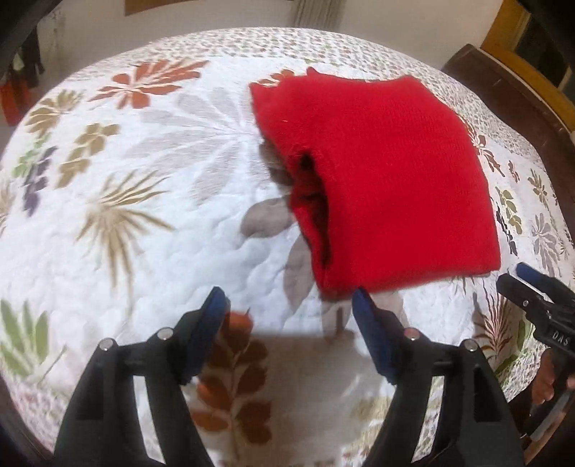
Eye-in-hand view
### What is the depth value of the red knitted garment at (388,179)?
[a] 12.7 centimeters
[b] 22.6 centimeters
a

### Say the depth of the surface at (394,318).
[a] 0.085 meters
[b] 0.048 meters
a

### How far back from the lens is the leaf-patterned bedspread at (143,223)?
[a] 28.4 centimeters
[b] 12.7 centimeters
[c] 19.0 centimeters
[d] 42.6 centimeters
b

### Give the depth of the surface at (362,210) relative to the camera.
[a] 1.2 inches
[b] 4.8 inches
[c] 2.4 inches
b

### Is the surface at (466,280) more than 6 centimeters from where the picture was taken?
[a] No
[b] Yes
b

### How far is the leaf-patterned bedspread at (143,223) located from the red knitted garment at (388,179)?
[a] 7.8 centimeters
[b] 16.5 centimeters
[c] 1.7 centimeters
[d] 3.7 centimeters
b

